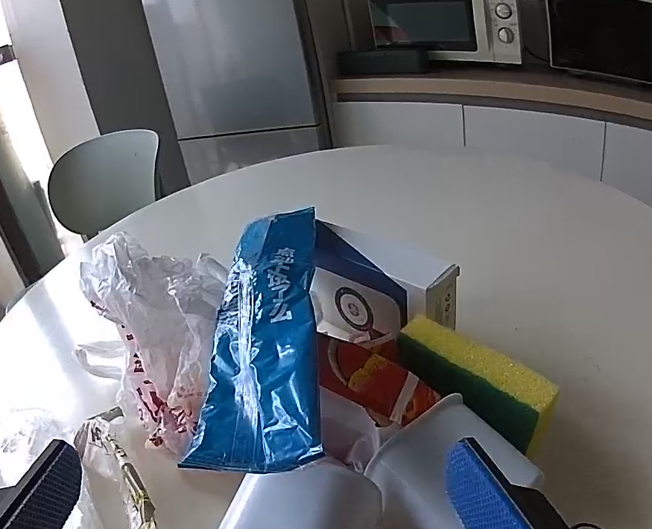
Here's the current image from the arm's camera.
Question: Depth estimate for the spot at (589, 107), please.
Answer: 0.988 m from the camera.

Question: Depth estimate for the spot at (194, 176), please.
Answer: 1.502 m from the camera.

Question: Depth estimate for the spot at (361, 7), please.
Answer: 1.372 m from the camera.

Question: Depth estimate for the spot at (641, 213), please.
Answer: 0.451 m from the camera.

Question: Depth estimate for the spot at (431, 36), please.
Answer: 1.211 m from the camera.

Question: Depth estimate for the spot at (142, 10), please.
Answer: 1.317 m from the camera.

